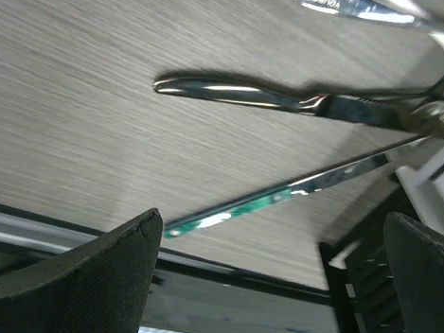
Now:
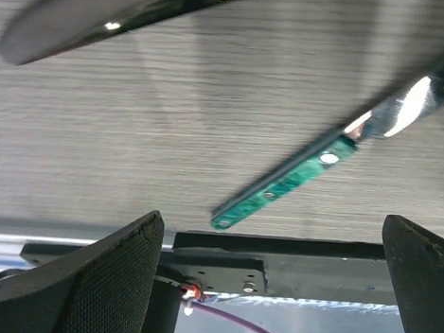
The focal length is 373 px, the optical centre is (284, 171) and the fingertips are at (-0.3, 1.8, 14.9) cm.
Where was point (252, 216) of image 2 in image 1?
[193, 232]
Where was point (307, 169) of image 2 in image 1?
[261, 202]
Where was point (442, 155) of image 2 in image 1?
[321, 212]
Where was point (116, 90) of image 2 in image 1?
[189, 124]
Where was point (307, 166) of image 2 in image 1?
[262, 200]
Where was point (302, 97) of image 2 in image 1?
[280, 162]
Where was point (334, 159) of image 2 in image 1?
[279, 199]
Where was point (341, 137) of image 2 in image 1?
[287, 188]
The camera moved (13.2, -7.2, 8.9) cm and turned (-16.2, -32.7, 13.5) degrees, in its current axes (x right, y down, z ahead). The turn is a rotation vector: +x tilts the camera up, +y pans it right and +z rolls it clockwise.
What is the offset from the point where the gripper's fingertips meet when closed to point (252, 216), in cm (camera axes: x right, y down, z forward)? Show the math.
Match in image 1: (193, 232)
Lens distortion: small
Without the rotation = (193, 232) rotated by (16.2, 32.7, -13.5) degrees = (416, 118)
Parallax in x = 416 - 252 = 164 px
Pixels from centre = 416 - 284 = 132 px
Depth = (focal length · move right - pixels from centre · move ahead) / parallax = (373 · 13.2 - 132 · 8.9) / 164 = (4923.6 - 1174.8) / 164 = 3748.8 / 164 = 22.9 cm
Right of the camera = (x - centre x) · depth / focal length = (252 - 284) · 22.9 / 373 = -2.0 cm
Down from the camera = (y - centre y) · depth / focal length = (216 - 171) · 22.9 / 373 = 2.8 cm
From the fingertips = (right, down, depth) - fingertips = (-2.0, 2.8, 22.9) - (-0.3, 1.8, 14.9) = (-1.7, 1.0, 8.0) cm
Is that point where the fingertips would close? no
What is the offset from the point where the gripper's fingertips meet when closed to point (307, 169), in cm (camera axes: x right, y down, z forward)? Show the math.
Match in image 1: (261, 202)
Lens distortion: small
Without the rotation = (261, 202) rotated by (16.2, 32.7, -13.5) degrees = (489, 66)
Parallax in x = 489 - 307 = 182 px
Pixels from centre = 489 - 284 = 205 px
Depth = (focal length · move right - pixels from centre · move ahead) / parallax = (373 · 13.2 - 205 · 8.9) / 182 = (4923.6 - 1824.5) / 182 = 3099.1 / 182 = 17.0 cm
Right of the camera = (x - centre x) · depth / focal length = (307 - 284) · 17.0 / 373 = 1.0 cm
Down from the camera = (y - centre y) · depth / focal length = (169 - 171) · 17.0 / 373 = -0.1 cm
From the fingertips = (right, down, depth) - fingertips = (1.0, -0.1, 17.0) - (-0.3, 1.8, 14.9) = (1.3, -1.9, 2.1) cm
Is that point where the fingertips would close? no
